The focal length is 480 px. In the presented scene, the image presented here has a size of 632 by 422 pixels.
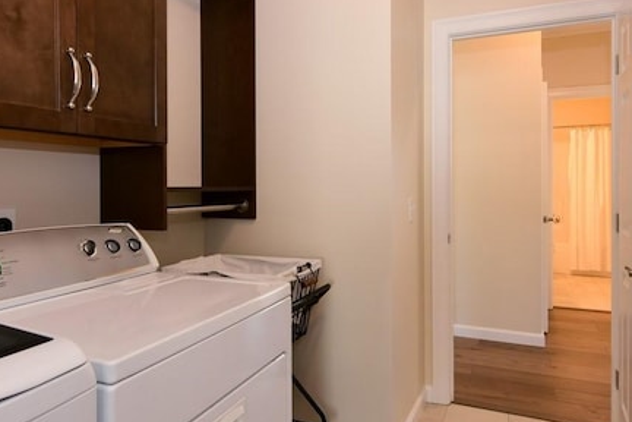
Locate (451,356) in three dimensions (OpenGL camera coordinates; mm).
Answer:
(778, -840, -2819)

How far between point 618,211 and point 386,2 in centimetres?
148

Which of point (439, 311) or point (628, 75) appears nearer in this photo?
point (628, 75)

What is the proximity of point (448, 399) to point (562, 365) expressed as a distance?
3.59 feet

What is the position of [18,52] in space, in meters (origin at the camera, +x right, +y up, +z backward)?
(-0.72, 0.38, -1.13)

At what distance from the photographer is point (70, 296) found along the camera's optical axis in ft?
4.14

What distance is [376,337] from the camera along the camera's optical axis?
2089 mm

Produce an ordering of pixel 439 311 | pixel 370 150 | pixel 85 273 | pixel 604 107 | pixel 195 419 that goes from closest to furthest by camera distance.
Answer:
pixel 195 419 → pixel 85 273 → pixel 370 150 → pixel 439 311 → pixel 604 107

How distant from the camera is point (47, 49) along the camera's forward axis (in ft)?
3.93

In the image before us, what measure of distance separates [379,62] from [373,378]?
135 cm

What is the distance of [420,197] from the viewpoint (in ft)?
8.95

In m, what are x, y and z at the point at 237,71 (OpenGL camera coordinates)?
(-0.37, 0.65, -2.23)

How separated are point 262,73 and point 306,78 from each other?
0.73ft

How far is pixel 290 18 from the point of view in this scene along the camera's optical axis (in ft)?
7.13

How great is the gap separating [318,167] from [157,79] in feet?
2.69

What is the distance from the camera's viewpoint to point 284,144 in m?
2.20

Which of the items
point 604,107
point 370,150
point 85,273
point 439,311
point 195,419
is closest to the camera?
point 195,419

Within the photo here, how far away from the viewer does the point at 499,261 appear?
12.7 ft

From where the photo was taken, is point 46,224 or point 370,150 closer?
point 46,224

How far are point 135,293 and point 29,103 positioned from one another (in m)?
0.56

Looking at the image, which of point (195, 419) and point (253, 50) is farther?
point (253, 50)

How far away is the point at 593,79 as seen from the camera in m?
4.66

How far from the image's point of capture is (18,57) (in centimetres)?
113
